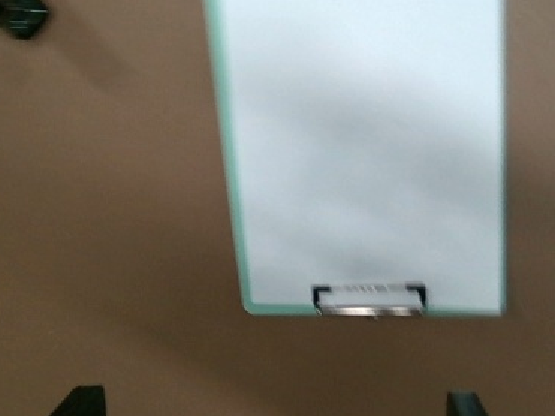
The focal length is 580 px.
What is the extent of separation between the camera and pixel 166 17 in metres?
0.467

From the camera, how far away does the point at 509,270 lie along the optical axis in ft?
1.484

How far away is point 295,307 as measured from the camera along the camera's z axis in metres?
0.505

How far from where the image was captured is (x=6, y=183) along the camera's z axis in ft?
1.787

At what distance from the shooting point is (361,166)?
18.05 inches

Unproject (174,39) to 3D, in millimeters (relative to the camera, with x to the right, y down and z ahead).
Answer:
(-83, -136, 471)

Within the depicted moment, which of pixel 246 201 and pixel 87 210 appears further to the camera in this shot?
pixel 87 210

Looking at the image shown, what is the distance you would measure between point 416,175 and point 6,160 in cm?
36.5

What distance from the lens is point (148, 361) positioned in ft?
1.833

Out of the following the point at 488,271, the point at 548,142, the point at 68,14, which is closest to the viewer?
the point at 548,142

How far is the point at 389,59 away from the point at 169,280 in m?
0.272

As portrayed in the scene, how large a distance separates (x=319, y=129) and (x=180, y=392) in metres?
0.287

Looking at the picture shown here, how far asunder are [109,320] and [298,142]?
0.252 meters

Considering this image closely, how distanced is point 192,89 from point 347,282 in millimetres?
205

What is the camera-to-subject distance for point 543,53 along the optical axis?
0.406m

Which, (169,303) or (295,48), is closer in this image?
(295,48)

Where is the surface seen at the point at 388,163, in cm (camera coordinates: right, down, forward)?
(8.8, -3.5, 45.3)

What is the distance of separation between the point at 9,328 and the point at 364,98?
0.413 meters

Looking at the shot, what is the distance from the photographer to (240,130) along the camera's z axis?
0.476 m

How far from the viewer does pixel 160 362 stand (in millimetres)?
556

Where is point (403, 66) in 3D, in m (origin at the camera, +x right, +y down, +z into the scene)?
(0.095, -0.107, 0.431)

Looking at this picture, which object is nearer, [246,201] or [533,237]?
[533,237]

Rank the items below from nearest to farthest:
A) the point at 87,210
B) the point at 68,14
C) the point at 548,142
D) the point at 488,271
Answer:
the point at 548,142
the point at 488,271
the point at 68,14
the point at 87,210
